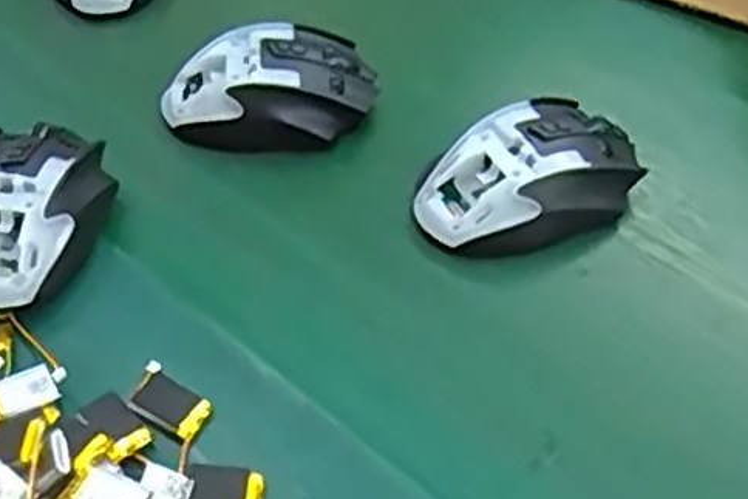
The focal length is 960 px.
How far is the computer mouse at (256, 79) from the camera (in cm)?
52.9
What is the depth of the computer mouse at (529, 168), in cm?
48.1
